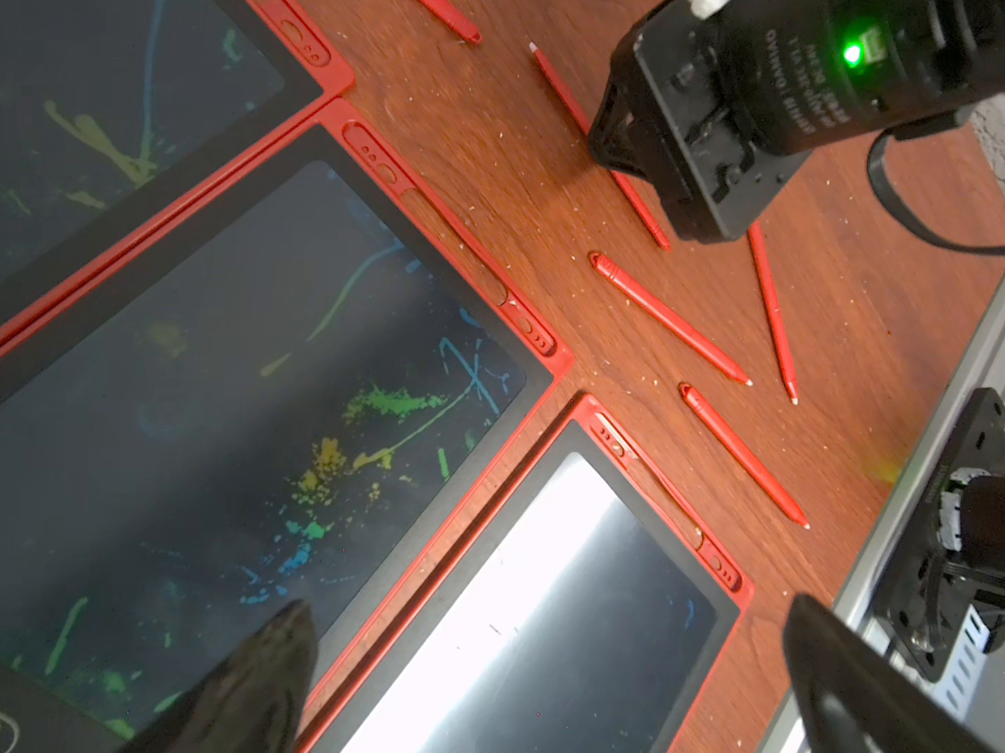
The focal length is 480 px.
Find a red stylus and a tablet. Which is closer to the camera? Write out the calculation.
Red stylus: at (695, 397), depth ≈ 24.9 cm
Tablet: at (222, 450), depth ≈ 16.5 cm
Depths: 16.5 < 24.9
Closer: tablet
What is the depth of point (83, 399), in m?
0.15
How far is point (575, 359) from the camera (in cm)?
22.4
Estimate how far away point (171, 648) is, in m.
0.15
